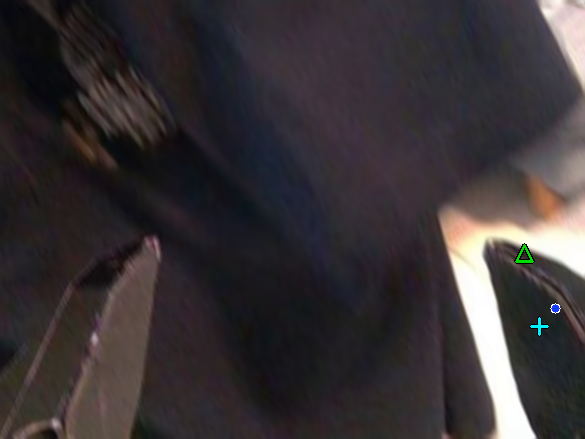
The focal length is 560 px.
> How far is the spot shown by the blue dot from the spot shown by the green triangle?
0.7 in
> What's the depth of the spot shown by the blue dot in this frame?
3.5 in
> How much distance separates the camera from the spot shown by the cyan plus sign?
3.7 in
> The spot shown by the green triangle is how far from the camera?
4.1 in
